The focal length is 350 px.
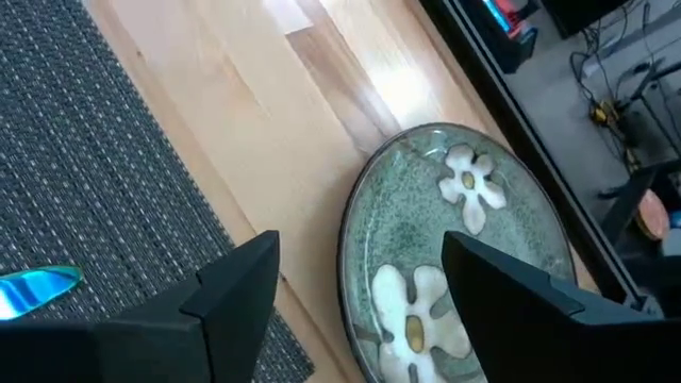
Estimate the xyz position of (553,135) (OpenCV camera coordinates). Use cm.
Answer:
(110.8, -29.2, 176.1)

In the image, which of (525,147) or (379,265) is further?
(525,147)

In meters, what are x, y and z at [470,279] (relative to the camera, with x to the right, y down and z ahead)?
(0.034, 0.022, 0.088)

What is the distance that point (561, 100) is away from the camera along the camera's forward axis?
188.7 cm

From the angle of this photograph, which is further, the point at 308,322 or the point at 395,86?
the point at 395,86

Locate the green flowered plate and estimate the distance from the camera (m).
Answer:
(415, 236), 0.237 m

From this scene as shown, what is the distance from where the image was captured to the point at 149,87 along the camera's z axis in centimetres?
19.6

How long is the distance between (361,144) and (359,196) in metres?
0.056

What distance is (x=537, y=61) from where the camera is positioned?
1875 millimetres

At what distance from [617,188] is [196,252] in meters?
2.266

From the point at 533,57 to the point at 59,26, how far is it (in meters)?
2.176

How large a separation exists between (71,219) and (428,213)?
21.0 centimetres

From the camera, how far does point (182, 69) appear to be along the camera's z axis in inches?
8.13

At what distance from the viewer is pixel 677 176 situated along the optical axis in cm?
171.8

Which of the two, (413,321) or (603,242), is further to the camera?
(603,242)

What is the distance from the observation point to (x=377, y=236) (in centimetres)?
21.9

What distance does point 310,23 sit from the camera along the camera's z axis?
10.08 inches

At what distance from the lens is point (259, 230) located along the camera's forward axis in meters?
0.203
